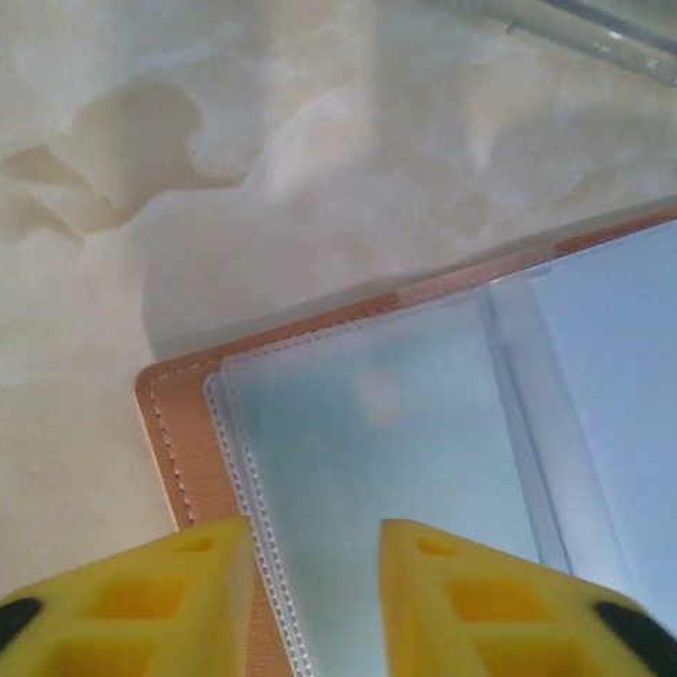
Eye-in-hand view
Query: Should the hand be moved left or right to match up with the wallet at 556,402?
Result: Right.
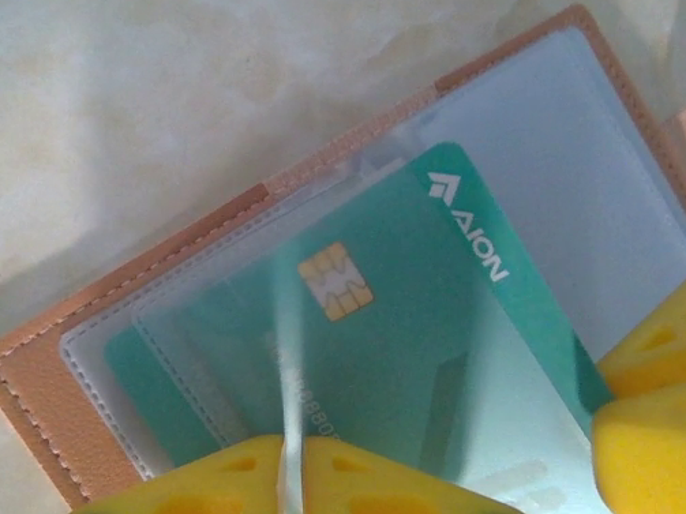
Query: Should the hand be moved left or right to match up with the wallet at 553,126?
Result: Right.
